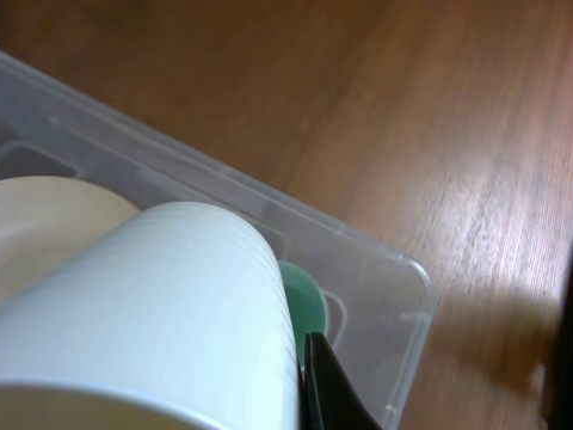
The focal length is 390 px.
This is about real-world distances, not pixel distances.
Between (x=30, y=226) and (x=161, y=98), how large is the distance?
0.582 feet

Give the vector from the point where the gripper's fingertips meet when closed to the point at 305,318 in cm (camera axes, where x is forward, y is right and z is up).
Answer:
(16.8, 1.0, -3.6)

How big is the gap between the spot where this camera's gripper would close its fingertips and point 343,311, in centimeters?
27.2

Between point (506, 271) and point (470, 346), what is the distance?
0.090 meters

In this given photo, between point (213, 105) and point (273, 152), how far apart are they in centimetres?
8.1

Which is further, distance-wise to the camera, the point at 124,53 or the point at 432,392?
the point at 124,53

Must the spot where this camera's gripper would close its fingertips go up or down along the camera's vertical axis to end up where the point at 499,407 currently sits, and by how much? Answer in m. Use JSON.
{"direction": "down", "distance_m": 0.145}

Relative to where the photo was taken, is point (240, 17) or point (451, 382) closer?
point (451, 382)

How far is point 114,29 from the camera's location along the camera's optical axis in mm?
423

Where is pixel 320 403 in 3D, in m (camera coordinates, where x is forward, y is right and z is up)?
(0.061, 0.005, -0.030)

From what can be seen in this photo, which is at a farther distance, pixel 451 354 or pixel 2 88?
pixel 451 354

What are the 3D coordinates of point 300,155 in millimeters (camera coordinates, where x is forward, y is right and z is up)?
(403, 15, 61)

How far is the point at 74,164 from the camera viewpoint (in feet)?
1.202

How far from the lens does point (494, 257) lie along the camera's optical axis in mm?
394

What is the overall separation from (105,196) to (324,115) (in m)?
0.238

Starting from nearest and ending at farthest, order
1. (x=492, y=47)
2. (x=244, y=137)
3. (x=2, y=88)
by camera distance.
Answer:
1. (x=2, y=88)
2. (x=244, y=137)
3. (x=492, y=47)

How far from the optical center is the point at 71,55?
0.407 metres

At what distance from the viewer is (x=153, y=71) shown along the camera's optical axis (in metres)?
0.413

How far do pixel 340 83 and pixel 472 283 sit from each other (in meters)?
0.259

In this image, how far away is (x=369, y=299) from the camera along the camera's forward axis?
0.352 m

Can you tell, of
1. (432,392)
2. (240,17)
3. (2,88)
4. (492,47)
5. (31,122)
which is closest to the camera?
(2,88)

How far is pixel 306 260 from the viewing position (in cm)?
35.9

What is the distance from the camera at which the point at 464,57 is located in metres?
0.475

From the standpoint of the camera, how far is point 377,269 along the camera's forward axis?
0.263 m

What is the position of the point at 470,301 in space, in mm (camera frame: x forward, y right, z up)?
(377, 183, -86)

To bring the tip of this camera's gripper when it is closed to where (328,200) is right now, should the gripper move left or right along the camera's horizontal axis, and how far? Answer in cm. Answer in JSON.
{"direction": "right", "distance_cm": 4.0}

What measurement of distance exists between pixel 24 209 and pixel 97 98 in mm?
151
